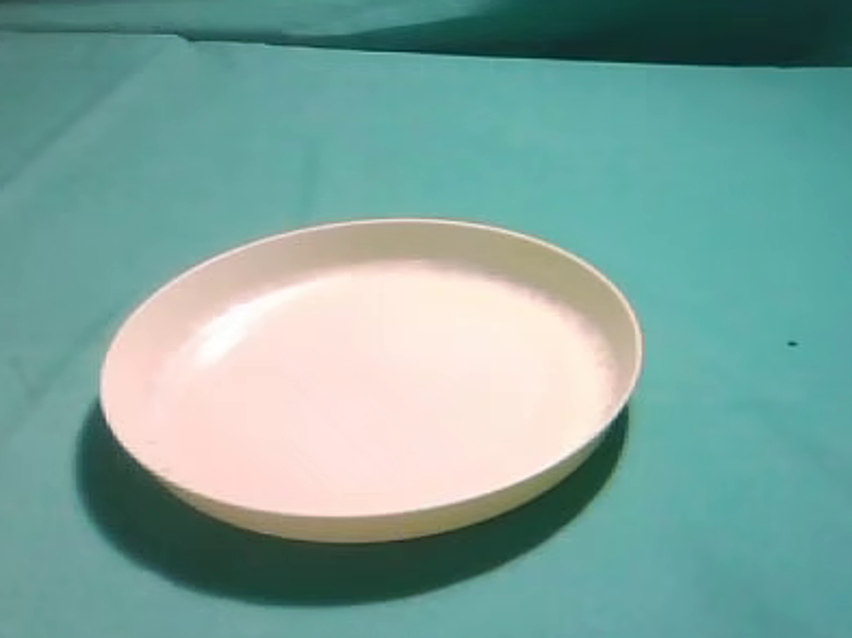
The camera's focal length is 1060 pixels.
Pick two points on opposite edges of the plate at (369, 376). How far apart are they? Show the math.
True span ≈ 17.4 cm
Opposite edges: (100, 381), (636, 381)
Span in pixels = 636 - 100 = 536 px
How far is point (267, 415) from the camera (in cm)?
36.7
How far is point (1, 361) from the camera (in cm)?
39.4
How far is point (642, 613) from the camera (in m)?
0.299
